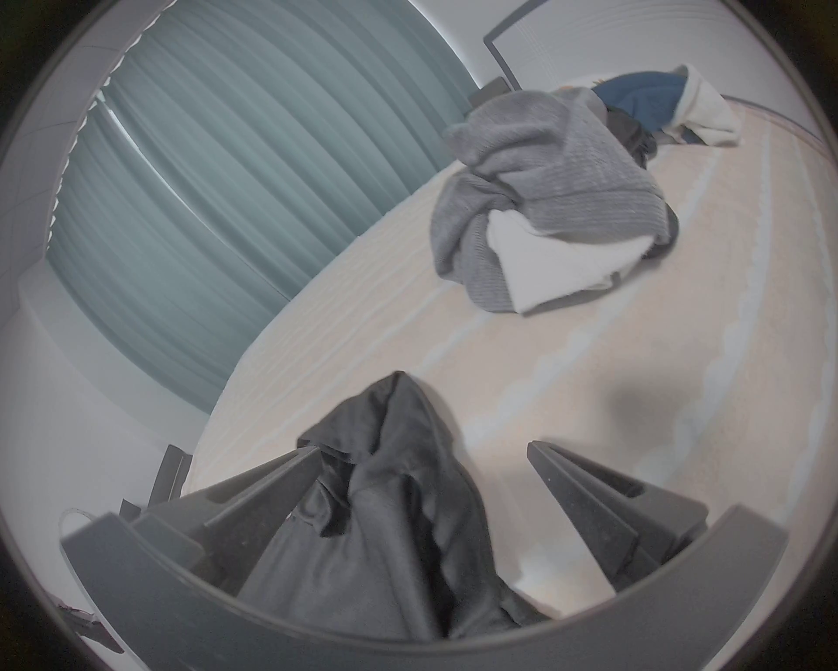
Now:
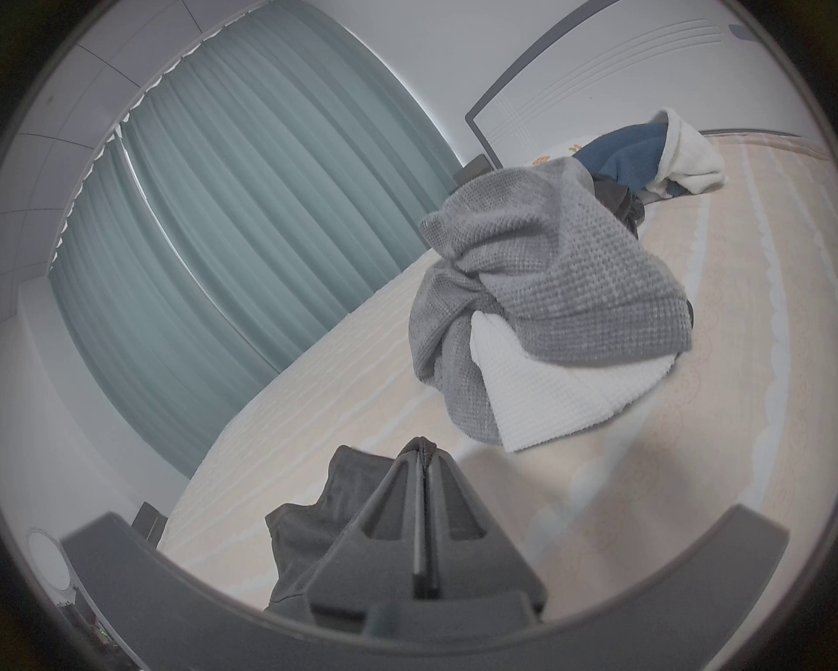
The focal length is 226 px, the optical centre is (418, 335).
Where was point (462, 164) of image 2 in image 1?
[479, 86]
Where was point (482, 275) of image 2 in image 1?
[501, 175]
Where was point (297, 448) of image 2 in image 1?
[322, 350]
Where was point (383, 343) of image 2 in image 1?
[400, 254]
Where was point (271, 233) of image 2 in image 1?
[275, 160]
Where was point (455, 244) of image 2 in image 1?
[478, 149]
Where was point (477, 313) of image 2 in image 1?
[493, 211]
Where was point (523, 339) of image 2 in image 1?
[533, 219]
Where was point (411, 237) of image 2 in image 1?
[422, 161]
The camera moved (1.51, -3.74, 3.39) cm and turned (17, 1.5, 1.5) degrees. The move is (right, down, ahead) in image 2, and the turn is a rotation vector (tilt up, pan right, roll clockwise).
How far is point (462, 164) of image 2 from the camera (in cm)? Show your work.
Same point in image 1: (479, 86)
Lens distortion: too large to triangulate
Depth ~ 118.2 cm
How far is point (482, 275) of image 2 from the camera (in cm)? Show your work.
Same point in image 1: (501, 175)
Lens distortion: too large to triangulate
Depth ~ 14.2 cm
